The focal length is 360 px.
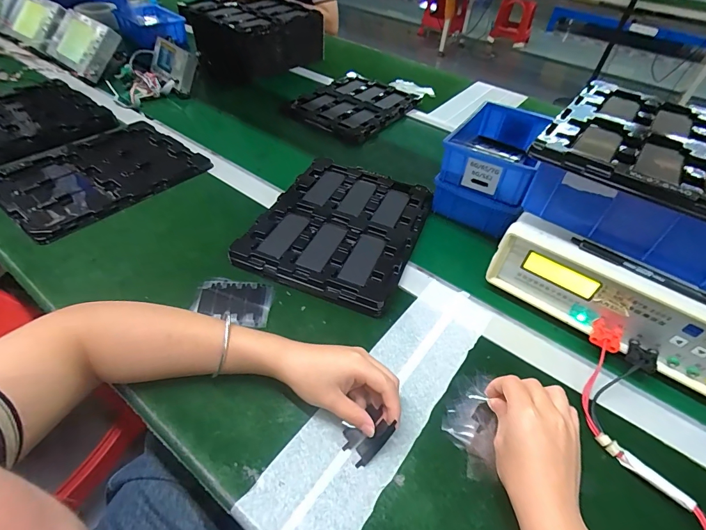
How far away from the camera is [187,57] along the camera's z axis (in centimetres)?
79.4

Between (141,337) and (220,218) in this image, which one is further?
(220,218)

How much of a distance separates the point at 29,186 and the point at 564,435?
0.773m

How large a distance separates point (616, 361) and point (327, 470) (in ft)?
1.084

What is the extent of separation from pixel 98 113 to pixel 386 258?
647 mm

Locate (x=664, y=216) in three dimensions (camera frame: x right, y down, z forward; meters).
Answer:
(0.310, -0.049, 0.362)

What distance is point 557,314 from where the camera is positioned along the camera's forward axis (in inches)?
17.69

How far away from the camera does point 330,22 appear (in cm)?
135.4

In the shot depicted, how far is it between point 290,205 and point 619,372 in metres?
0.466

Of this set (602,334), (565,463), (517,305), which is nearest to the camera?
(565,463)

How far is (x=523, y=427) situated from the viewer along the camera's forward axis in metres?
0.301

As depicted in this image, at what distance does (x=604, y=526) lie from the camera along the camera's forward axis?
1.008 feet

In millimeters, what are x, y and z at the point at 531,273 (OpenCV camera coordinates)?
(218, 11, 446)

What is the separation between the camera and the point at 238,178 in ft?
2.072

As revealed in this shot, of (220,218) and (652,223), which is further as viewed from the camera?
(220,218)

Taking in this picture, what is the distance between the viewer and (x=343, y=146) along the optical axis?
0.798 meters

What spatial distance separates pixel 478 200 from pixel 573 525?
40.6 centimetres

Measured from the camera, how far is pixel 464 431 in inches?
14.08

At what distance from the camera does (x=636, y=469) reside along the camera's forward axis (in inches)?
13.29

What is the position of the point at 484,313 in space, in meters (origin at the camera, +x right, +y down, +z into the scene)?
(0.168, 0.062, 0.464)

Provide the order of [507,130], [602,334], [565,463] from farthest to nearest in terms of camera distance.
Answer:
1. [507,130]
2. [602,334]
3. [565,463]

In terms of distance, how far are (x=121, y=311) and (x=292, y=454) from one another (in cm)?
21.4

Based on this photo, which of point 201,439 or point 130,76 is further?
point 130,76
